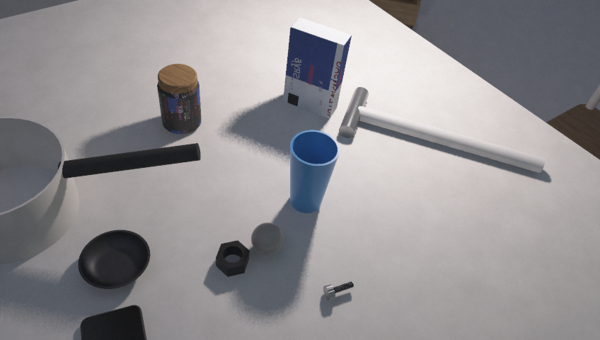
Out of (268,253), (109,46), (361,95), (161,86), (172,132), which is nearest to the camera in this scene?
(268,253)

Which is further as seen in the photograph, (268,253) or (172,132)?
(172,132)

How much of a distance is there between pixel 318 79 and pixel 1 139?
47.1 centimetres

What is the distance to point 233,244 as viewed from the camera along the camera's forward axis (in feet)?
2.148

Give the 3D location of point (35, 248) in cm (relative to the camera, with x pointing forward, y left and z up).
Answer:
(63.1, 33.2, -9.9)

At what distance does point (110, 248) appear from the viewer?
649 mm

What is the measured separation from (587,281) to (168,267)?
0.572m

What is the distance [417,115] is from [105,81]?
0.553 m

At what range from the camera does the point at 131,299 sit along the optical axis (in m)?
0.611

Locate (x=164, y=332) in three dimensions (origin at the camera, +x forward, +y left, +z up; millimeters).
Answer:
(588, 159, -190)

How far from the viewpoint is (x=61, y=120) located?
2.628 feet

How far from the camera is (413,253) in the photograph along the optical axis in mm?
698

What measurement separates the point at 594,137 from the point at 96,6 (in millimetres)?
1410

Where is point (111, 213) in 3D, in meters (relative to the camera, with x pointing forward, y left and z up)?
(0.692, 0.260, -0.060)

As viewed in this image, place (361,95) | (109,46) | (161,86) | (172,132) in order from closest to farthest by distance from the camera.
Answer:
1. (161,86)
2. (172,132)
3. (361,95)
4. (109,46)

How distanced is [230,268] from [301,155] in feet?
0.606

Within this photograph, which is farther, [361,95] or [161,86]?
[361,95]

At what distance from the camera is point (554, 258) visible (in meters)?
0.717

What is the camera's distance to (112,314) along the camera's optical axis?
0.588m

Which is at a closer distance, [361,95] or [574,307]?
[574,307]

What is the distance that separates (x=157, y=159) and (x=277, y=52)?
446 mm

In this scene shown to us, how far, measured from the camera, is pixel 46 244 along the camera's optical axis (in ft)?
2.097

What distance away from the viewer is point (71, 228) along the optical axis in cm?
66.9
